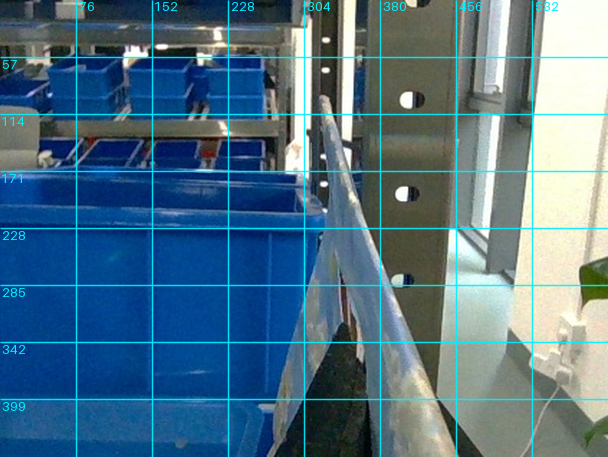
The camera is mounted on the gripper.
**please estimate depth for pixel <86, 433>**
around 46.6 cm

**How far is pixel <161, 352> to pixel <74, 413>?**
around 8.1 cm

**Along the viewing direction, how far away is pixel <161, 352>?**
around 48.2 cm

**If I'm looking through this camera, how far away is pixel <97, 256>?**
around 46.8 cm

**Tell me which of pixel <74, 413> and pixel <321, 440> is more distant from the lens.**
pixel <74, 413>

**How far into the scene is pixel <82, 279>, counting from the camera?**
around 47.1 cm

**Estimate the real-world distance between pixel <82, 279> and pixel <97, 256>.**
around 2.3 cm

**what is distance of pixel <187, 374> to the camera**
around 48.6 cm

